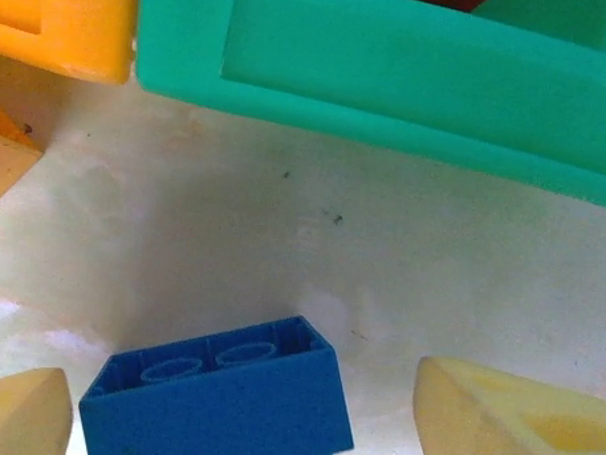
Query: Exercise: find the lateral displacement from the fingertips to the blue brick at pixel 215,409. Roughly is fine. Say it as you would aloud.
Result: five millimetres left
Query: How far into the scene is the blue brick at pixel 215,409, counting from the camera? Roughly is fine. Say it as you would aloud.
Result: ninety-four millimetres
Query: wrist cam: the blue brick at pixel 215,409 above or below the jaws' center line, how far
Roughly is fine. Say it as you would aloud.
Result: five millimetres down
